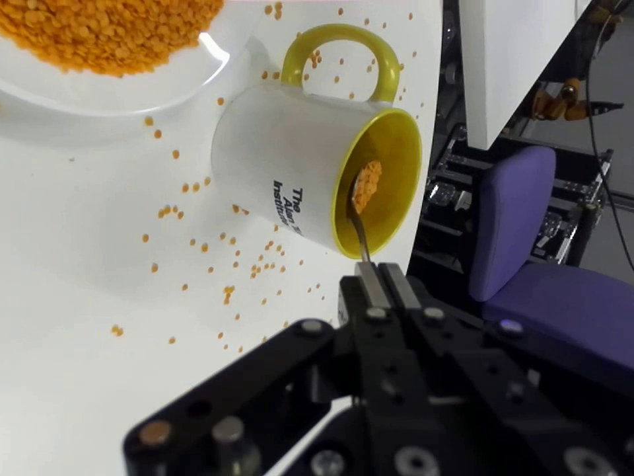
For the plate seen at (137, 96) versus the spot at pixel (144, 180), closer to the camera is the plate seen at (137, 96).
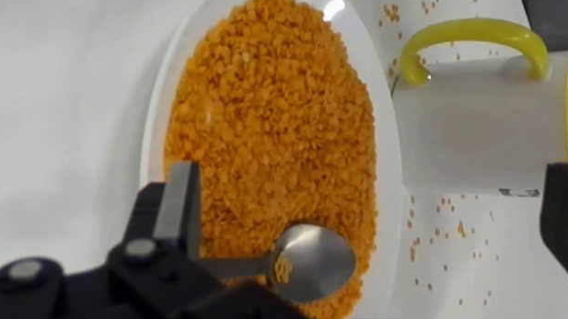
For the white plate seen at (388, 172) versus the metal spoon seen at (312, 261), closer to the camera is the metal spoon.
